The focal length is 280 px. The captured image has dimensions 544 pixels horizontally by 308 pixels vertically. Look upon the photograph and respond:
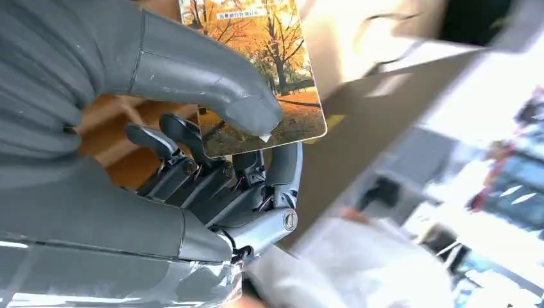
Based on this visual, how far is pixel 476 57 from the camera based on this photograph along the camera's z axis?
0.356 m

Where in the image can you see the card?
(282,64)
